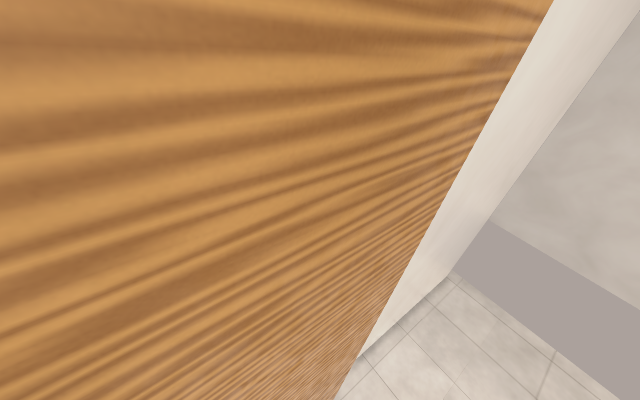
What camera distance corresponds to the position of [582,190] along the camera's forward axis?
192.5cm

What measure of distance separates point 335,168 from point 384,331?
1461mm

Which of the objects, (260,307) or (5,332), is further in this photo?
(260,307)

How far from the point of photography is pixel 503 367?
1.397 meters

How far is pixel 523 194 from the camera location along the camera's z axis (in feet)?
7.296

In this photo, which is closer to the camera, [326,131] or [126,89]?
[126,89]

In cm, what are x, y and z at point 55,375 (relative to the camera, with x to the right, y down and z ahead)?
(-16.0, 10.6, 15.4)

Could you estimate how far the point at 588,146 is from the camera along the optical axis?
183.4cm

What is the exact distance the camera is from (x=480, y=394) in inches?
50.22

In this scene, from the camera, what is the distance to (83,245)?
4.83 inches

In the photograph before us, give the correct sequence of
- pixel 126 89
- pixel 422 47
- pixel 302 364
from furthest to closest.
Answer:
pixel 302 364 → pixel 422 47 → pixel 126 89

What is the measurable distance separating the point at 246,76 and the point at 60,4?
6.5 centimetres

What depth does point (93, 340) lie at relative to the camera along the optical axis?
0.515 ft

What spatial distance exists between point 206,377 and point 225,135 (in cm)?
27.6

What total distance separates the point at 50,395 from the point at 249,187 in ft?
0.591

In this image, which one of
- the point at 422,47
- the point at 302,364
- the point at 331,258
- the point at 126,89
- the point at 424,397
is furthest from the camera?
the point at 424,397

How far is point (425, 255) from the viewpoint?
95.4 centimetres

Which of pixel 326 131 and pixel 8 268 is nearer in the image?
pixel 8 268

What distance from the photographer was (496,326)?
1591 mm

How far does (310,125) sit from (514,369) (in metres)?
1.906

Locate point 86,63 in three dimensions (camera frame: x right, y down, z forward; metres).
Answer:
(-0.082, -0.048, 0.090)

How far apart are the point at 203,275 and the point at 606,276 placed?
2.948 metres

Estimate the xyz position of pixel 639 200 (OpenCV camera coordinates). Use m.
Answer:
(2.165, 0.003, 1.721)
